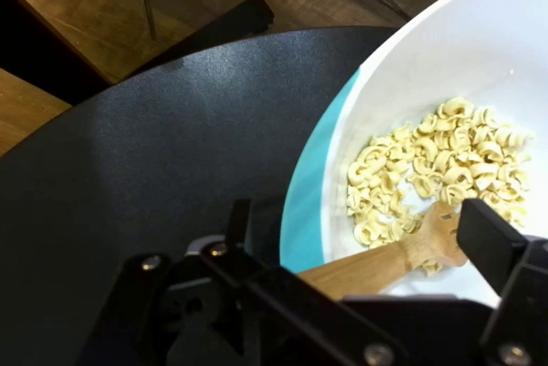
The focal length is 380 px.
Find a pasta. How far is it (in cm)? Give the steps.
Position in the image: (457, 156)
Opposite edges: (348, 182), (529, 155)
Apparent size = √((529 − 348)² + (182 − 155)²) = 183 px
Real size ≈ 16.8 cm
Distance = focal length × real size ÷ apparent size = 380 × 16.8 ÷ 183 = 34.9 cm
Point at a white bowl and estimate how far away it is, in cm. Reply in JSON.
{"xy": [510, 49], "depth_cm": 27.8}
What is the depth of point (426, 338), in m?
0.083
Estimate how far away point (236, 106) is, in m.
0.341
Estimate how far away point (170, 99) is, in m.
0.332
